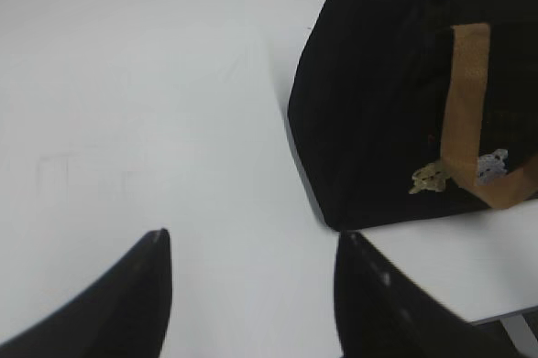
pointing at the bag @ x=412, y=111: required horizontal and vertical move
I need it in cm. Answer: In its own frame, the gripper should go toward the bag @ x=412, y=111 by 6.6 centimeters right and 2.1 centimeters up.
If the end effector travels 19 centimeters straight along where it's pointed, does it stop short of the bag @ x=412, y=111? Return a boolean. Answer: False
